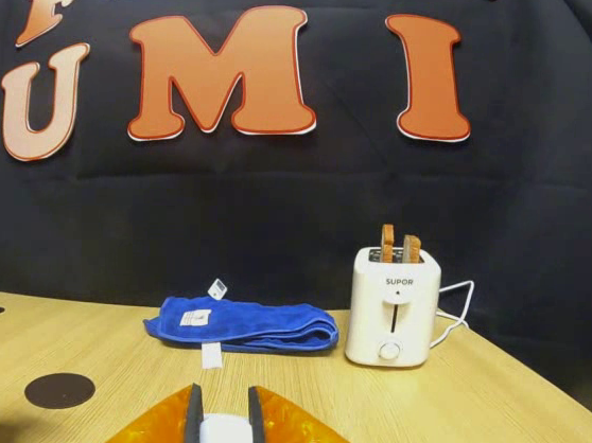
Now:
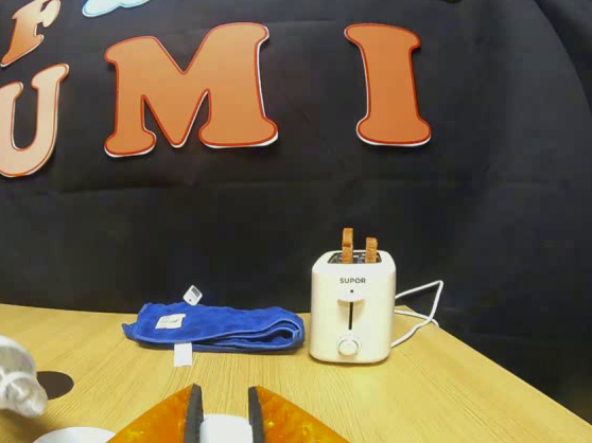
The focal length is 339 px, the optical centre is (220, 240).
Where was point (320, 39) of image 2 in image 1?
[360, 27]
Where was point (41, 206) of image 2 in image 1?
[58, 191]
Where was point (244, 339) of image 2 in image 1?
[276, 339]
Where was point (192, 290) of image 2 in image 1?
[217, 284]
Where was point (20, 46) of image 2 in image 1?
[37, 26]
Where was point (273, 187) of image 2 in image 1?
[309, 178]
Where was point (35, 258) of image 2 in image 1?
[50, 246]
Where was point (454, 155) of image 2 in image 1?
[492, 153]
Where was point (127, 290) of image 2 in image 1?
[147, 282]
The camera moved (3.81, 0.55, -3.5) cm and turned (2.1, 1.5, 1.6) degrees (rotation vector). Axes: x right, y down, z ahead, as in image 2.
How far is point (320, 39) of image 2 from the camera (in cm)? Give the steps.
Match in image 1: (360, 27)
Lens distortion: too large to triangulate
Depth: about 51.5 cm
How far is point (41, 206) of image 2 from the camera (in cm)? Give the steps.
Match in image 1: (58, 191)
Lens distortion: too large to triangulate
Depth: about 68.2 cm
